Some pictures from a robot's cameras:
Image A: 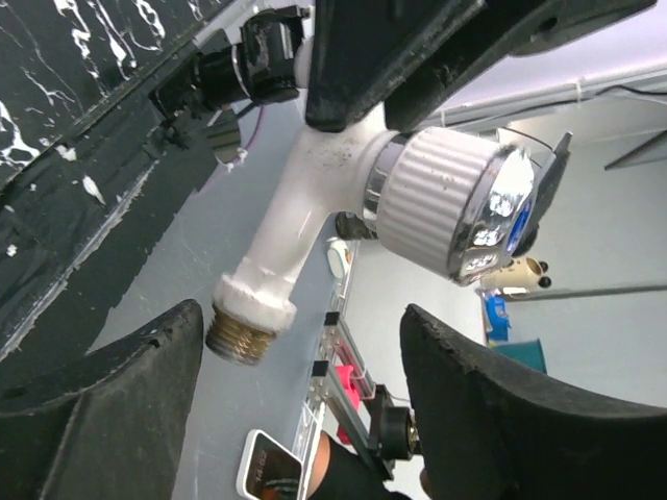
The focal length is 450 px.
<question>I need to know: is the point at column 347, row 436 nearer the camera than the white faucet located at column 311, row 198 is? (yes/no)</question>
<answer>no</answer>
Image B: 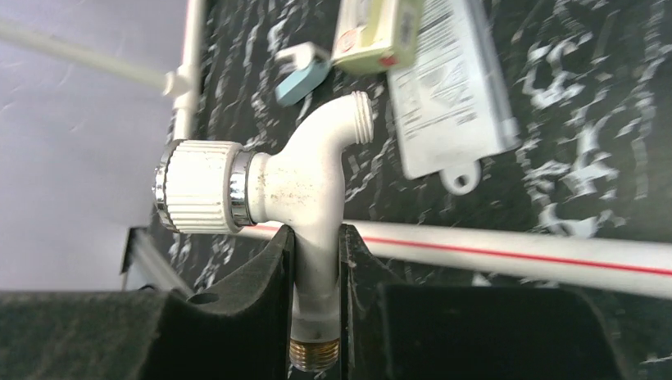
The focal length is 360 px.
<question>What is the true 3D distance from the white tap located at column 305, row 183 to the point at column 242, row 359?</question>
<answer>7.1 cm</answer>
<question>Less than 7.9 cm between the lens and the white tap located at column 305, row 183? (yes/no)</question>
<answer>no</answer>
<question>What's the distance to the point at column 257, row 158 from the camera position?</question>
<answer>13.1 cm</answer>
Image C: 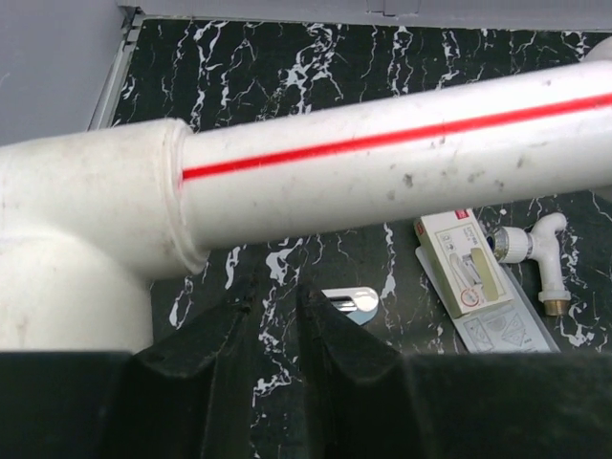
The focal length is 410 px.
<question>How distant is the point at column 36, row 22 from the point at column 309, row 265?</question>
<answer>43.3 cm</answer>
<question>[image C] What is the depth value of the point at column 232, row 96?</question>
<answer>54.6 cm</answer>
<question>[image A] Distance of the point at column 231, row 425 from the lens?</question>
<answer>52.3 cm</answer>
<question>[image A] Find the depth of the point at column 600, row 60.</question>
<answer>70.5 cm</answer>
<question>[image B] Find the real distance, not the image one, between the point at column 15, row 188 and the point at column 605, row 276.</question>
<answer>73.4 cm</answer>
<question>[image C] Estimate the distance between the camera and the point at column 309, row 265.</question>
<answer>46.7 cm</answer>
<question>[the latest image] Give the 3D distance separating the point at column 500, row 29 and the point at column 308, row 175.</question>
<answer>53.3 cm</answer>
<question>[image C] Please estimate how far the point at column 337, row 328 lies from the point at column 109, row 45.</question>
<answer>67.8 cm</answer>
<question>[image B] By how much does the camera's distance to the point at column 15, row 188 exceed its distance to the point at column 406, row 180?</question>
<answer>26.9 cm</answer>
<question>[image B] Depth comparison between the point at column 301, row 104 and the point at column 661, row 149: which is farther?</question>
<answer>the point at column 301, row 104</answer>
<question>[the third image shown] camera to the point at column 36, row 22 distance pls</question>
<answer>47.2 cm</answer>
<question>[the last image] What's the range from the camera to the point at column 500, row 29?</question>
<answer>55.2 cm</answer>
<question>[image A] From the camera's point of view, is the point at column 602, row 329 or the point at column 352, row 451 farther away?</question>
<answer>the point at column 602, row 329</answer>
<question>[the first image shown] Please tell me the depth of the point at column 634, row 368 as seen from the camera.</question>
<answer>259.4 cm</answer>
